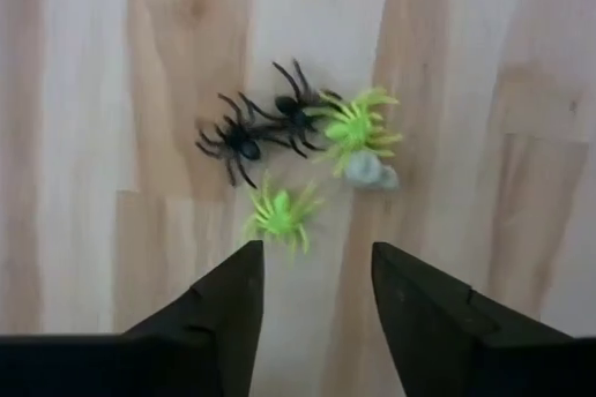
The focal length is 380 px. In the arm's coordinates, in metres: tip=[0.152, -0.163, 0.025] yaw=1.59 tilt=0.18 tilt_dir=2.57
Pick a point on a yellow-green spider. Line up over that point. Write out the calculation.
Yellow-green spider: pixel (281, 214)
Going straight down, the gripper lands at: (303, 225)
Offset right in the image ≈ -0.008 m
Offset up in the image ≈ 0.005 m
Image right, in the arm's axes = (cos(yaw), sin(yaw)) = (cos(1.59), sin(1.59)) = (-0.019, 1.000)
Image up, in the arm's axes = (-sin(yaw), cos(yaw)) = (-1.000, -0.019)
Move = offset right × image right + offset up × image up = -0.008 × (-0.019, 1.000) + 0.005 × (-1.000, -0.019) = (-0.005, -0.008) m
New position = tip + move = (0.152, -0.163) + (-0.005, -0.008) = (0.147, -0.171) m
Length of the move = √((-0.005)² + (-0.008)²) = 0.009 m
Lined up before moving (within 0.02 m)? 0.009 < 0.02, so yes
